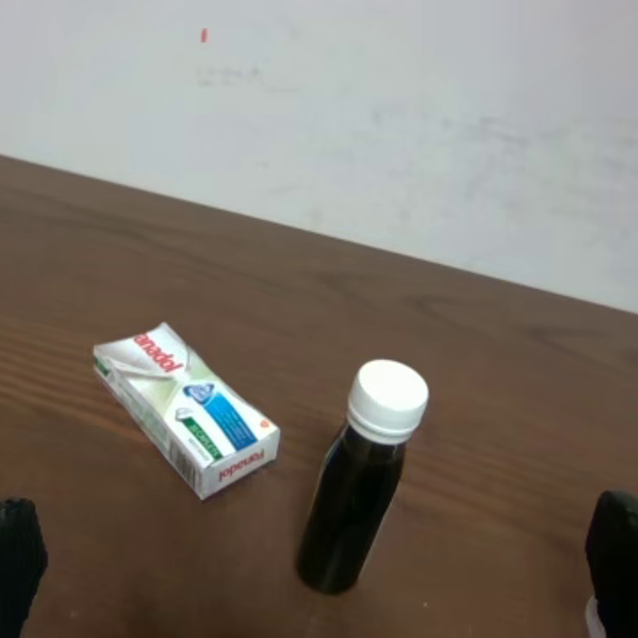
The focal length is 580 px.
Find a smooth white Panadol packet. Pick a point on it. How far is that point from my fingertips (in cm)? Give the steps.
Where the fingertips would meet: at (295, 524), depth: about 9.5 cm
Smooth white Panadol packet: at (213, 435), depth: about 29.5 cm
Ahead = object depth - fingertip depth = 29.5 - 9.5 = 20.0 cm
Right of the fingertips: about -4.4 cm
Down from the fingertips: about 2.5 cm
Total distance = sqrt(ahead^2 + right^2 + down^2) = sqrt(20.0^2 + (-4.4)^2 + 2.5^2) = 20.6 cm
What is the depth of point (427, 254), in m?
0.607
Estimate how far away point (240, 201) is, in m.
0.611
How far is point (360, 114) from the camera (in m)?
0.547
